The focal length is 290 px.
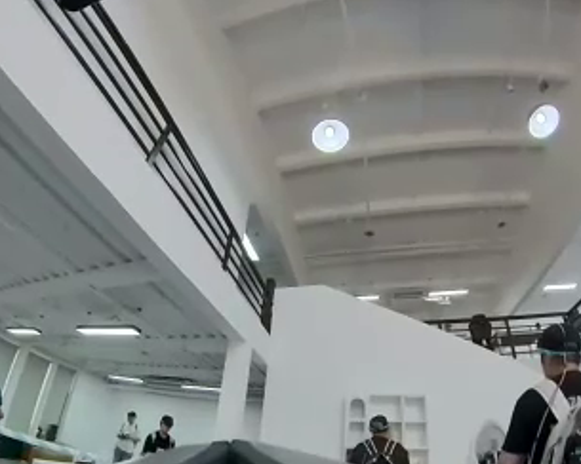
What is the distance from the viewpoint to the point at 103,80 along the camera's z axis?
6.551 feet

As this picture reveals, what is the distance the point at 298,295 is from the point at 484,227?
5720 millimetres

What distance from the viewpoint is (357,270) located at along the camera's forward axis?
8871mm

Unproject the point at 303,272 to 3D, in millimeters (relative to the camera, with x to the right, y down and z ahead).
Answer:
(386, 1118, 8006)

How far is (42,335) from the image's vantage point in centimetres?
454.5

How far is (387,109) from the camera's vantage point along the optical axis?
5.614 metres

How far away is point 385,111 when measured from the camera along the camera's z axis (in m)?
5.649

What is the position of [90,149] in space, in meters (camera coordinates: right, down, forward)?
(-1.176, -0.568, 1.510)

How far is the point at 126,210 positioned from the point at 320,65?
454.6cm

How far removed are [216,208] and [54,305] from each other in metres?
3.060

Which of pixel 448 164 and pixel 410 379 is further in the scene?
pixel 448 164

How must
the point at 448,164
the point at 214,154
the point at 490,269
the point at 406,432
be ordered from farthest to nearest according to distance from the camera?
the point at 490,269 > the point at 448,164 > the point at 214,154 > the point at 406,432

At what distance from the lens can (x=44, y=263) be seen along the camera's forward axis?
2.644m

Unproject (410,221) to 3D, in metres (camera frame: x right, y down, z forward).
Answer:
(3.033, -0.330, 7.384)

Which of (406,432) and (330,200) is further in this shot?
(330,200)

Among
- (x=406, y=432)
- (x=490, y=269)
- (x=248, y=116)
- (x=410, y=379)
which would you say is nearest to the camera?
(x=406, y=432)

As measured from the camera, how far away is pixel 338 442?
3088 mm

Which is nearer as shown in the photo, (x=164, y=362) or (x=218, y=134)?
(x=218, y=134)

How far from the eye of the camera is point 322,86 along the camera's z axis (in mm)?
5179

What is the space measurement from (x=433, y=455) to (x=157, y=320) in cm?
415.1

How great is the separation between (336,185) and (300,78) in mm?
2581

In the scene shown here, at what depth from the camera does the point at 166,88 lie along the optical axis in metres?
3.079

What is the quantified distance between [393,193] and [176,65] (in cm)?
542.6
